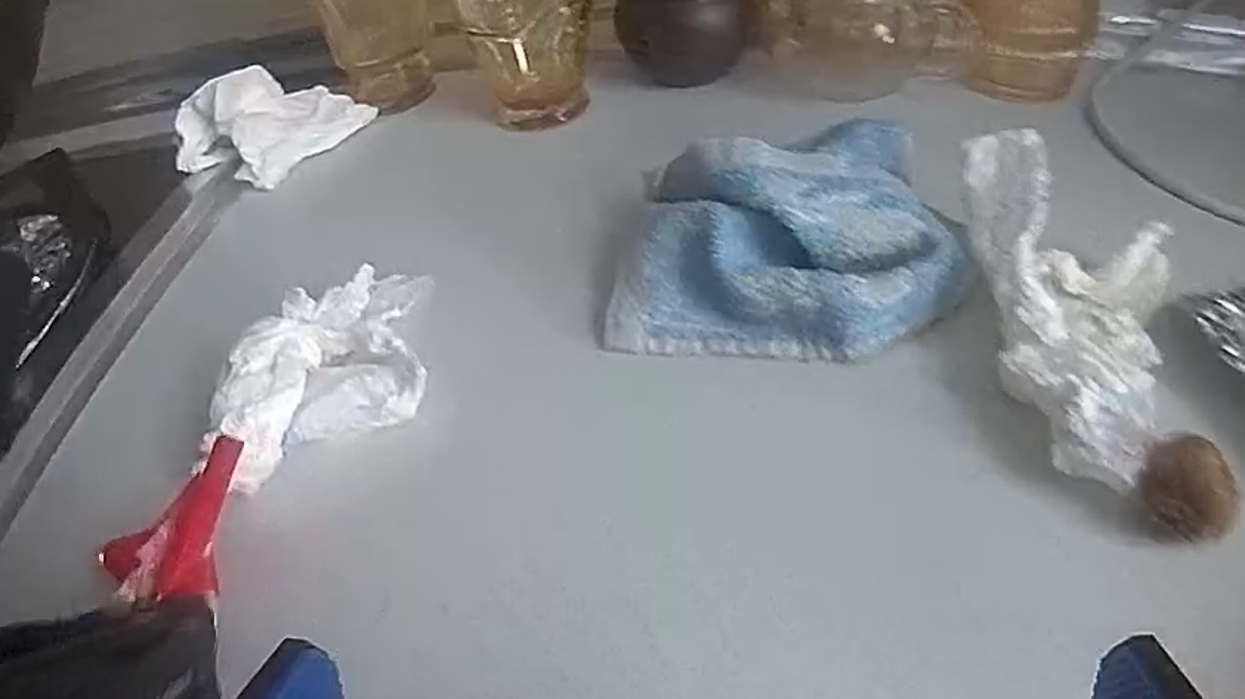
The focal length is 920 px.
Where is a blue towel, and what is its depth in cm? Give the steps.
Location: (803, 249)
Opposite edges: (644, 231), (959, 243)
Size in pixels = sqrt((959 - 644)^2 + (243 - 231)^2) = 315 px
Physical size ≈ 11.0 cm
Depth = focal length * physical size / size in pixels = 920 * 11.0 / 315 = 32.1 cm
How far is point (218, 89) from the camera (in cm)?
41.1
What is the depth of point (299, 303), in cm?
31.1
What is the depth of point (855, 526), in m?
0.257
